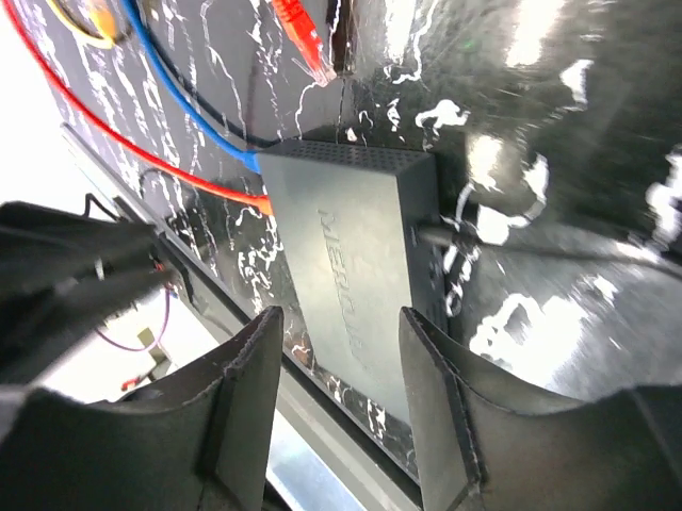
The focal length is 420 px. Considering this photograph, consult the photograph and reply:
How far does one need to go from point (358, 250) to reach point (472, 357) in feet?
0.353

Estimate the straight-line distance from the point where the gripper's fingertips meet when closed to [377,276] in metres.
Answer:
0.052

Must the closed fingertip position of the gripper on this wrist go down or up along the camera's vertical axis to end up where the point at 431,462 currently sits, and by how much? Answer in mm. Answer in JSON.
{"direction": "down", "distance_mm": 28}

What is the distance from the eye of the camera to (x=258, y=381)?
0.105 meters

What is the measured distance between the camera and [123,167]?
529mm

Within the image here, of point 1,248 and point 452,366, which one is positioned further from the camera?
point 1,248

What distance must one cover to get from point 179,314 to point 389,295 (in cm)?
58.3

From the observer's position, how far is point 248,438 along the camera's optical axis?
0.312 feet

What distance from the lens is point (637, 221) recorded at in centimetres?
12.8

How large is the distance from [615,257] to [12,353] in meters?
0.267

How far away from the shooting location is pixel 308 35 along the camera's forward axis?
180 millimetres

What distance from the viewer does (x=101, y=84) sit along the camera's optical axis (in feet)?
1.422

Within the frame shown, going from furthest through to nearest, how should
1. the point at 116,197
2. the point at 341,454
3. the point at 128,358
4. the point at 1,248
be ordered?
the point at 128,358 > the point at 116,197 > the point at 341,454 > the point at 1,248

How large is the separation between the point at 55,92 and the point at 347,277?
648mm

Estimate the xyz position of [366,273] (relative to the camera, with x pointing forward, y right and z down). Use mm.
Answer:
(203, 10, 6)

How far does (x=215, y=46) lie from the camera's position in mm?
247

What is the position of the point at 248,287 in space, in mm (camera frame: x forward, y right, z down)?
(406, -94, 27)

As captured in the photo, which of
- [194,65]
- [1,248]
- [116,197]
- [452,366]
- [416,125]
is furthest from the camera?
[116,197]

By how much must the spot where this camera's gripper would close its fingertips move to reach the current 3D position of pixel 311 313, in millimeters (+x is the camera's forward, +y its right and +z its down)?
(119, -20, 15)

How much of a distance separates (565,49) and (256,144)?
191mm

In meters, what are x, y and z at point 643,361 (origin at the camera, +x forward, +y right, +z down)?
(0.148, 0.107, 0.037)

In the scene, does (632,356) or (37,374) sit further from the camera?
(37,374)

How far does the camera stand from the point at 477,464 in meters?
0.063

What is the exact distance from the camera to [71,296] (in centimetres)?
23.5

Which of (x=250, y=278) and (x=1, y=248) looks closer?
(x=1, y=248)

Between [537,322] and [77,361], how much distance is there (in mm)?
2610

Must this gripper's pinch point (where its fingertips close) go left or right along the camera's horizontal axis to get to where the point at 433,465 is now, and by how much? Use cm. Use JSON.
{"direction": "right", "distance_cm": 2.2}
